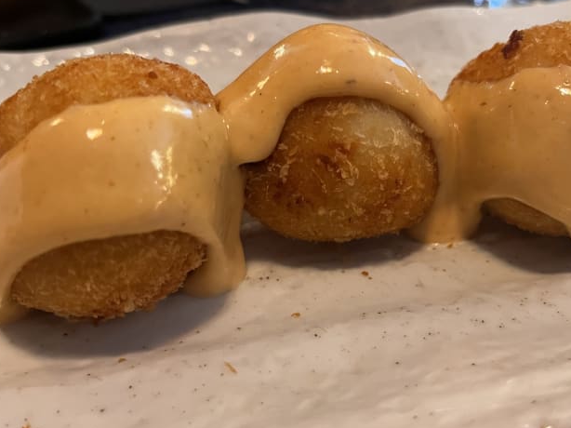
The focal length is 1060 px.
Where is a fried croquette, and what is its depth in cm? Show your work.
Location: (110, 258)
Edge pixels: (84, 59), (104, 317)
Span in the image = √((104 − 84)² + (317 − 59)²) = 259 px
True span ≈ 4.6 cm
Depth = focal length × true span / span in the image = 1060 × 4.6 / 259 = 18.8 cm
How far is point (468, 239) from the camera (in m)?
0.219
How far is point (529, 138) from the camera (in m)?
0.200
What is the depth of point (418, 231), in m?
0.218
